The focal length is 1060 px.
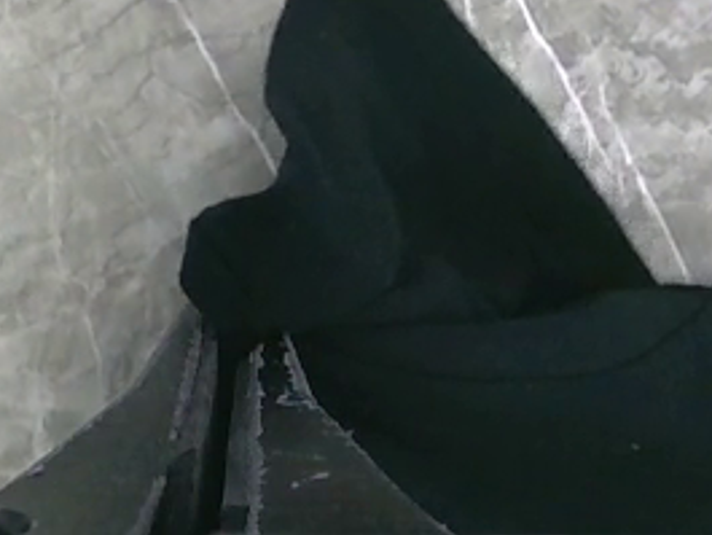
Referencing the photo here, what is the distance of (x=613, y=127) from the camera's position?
0.337 meters

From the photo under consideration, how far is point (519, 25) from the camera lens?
32.9 cm

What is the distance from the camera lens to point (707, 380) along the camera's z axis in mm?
345

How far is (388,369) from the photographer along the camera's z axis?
1.027ft

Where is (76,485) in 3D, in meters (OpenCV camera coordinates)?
(-0.022, 0.017, 0.084)

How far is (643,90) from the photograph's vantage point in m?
0.342

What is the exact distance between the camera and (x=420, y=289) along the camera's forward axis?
31.4 cm

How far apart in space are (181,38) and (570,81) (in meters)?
0.124

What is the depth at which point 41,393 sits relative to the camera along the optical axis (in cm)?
27.9

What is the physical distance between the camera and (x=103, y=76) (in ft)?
0.945

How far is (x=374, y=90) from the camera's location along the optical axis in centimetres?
31.4

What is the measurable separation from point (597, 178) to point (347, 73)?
87mm

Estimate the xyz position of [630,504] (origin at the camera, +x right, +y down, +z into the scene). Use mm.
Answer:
(84, 73, 337)

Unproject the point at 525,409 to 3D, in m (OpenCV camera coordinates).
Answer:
(0.051, 0.043, 0.327)

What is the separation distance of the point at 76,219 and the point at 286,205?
5.8 centimetres

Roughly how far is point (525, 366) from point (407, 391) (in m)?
0.038
